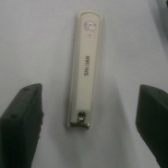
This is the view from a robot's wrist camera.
Looking at the surface at (40,99) and the surface at (64,76), the camera sits closer to the surface at (40,99).
Straight-line distance, the surface at (65,4) to the white nail clipper at (86,68): 0.046m.
The camera is separated from the white nail clipper at (86,68) by 0.117m.
Measured from the camera, the surface at (39,153) is 0.115m away.
From the viewpoint of this photo, the surface at (59,78) is 0.122m away.
The surface at (89,27) appears at a camera distance of 0.124m.
